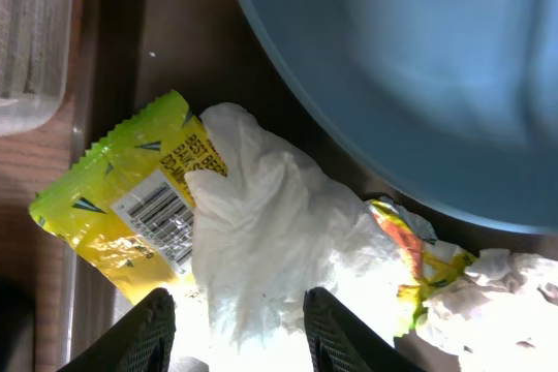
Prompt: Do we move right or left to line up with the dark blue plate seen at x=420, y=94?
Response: Right.

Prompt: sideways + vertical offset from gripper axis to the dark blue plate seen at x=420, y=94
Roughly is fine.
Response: Shift 7 centimetres right and 5 centimetres up.

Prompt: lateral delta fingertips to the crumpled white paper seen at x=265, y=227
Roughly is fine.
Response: 1 centimetre right.

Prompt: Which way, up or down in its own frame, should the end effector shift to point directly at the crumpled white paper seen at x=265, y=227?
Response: It's up in the gripper's frame.

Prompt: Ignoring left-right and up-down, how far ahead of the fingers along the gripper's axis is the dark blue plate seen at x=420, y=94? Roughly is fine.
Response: 5 centimetres.

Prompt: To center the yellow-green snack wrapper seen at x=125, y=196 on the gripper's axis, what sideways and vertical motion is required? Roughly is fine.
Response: Shift 3 centimetres left and 3 centimetres up.

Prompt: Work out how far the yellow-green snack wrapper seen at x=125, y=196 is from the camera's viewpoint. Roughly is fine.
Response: 10 centimetres.

